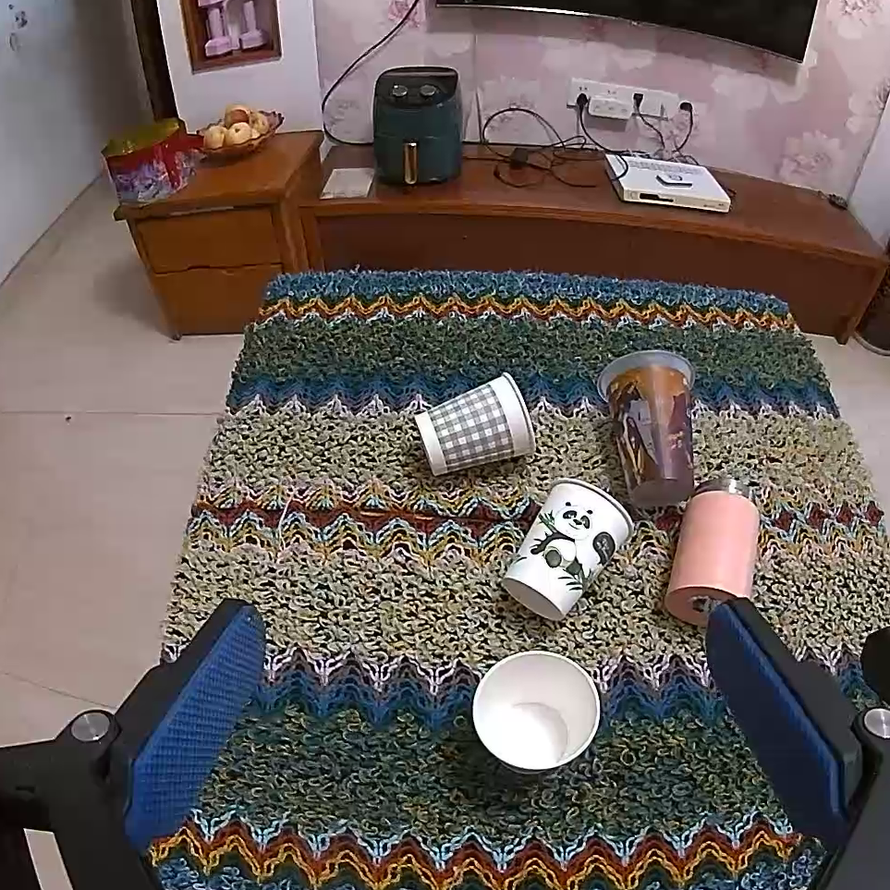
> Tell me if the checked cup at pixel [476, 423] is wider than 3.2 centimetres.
yes
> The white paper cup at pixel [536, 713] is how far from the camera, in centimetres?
It's roughly 31.3 centimetres from the lens.
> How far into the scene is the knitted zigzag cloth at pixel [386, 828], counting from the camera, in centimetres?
I'd say 31.5 centimetres.
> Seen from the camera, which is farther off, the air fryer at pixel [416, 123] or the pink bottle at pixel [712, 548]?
Farther: the air fryer
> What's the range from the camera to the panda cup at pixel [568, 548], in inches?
About 15.0 inches.
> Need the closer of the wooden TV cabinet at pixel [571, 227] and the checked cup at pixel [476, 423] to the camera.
The checked cup.
